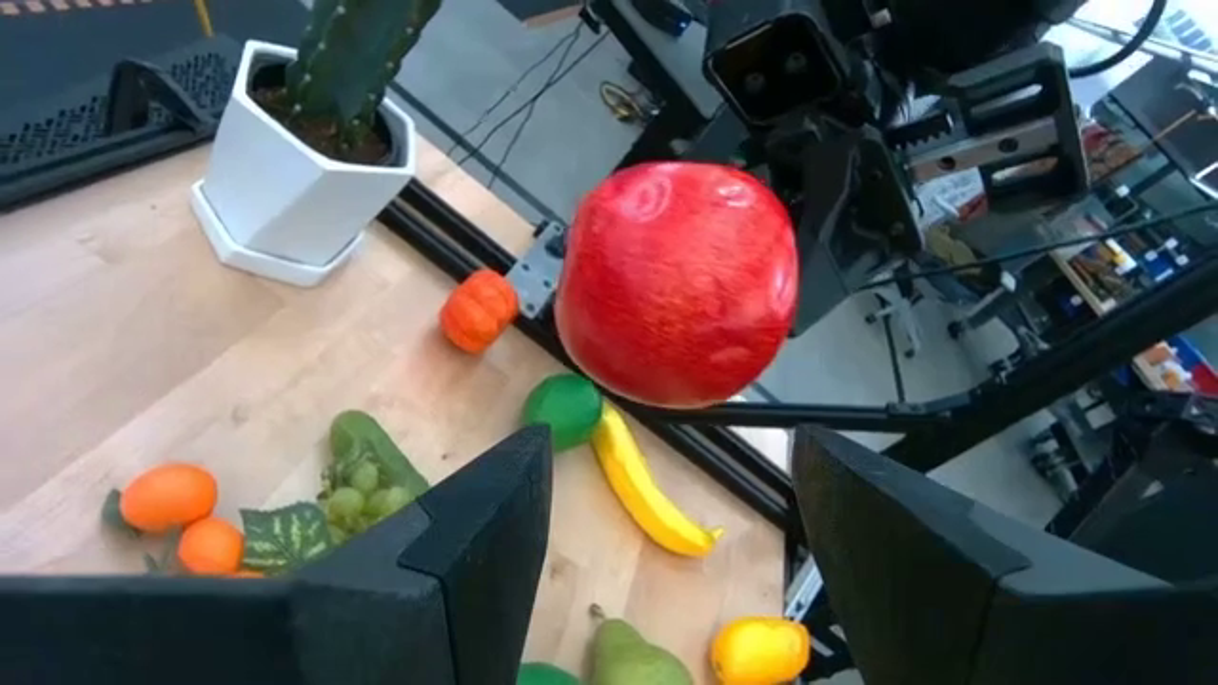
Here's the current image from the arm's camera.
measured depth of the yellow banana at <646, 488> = 58.3 cm
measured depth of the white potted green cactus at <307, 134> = 43.9 cm
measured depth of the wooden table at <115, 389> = 38.5 cm
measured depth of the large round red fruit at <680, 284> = 16.6 cm
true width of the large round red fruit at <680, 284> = 6.9 cm
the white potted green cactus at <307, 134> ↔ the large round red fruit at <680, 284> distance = 38.7 cm
